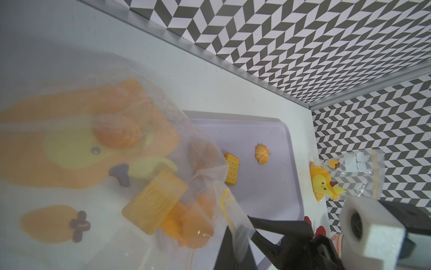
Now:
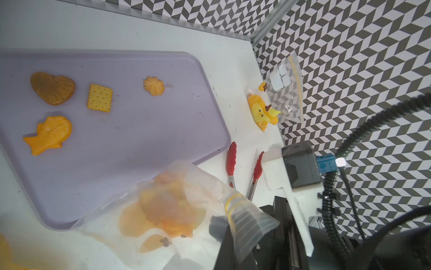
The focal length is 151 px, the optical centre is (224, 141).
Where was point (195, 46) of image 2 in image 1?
[281, 112]
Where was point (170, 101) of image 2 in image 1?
[268, 169]
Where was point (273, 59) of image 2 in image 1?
[327, 129]
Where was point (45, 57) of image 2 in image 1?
[200, 122]
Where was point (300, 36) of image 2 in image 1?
[360, 122]
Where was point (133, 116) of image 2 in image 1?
[248, 187]
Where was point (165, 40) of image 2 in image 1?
[265, 106]
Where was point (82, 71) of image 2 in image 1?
[220, 138]
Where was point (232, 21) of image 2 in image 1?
[306, 94]
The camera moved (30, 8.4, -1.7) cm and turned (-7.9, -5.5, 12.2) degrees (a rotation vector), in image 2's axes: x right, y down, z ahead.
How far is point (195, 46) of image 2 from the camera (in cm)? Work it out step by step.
In image 1: (281, 112)
Lens distortion: small, but non-square pixels can throw off triangulation
Depth by eye ≈ 48.5 cm
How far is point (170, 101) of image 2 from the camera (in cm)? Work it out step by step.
In image 1: (268, 169)
Lens distortion: small
Without the rotation = (268, 169) rotated by (7.9, 5.5, -12.2) degrees = (286, 137)
Parallax in x = 286 - 170 = 116 px
Pixels from centre = 286 - 224 = 62 px
Depth = (focal length × move right - pixels from centre × move ahead) / parallax = (151 × 30 - 62 × (-1.7)) / 116 = (4530 - (-105.4)) / 116 = 4635.4 / 116 = 40.0 cm
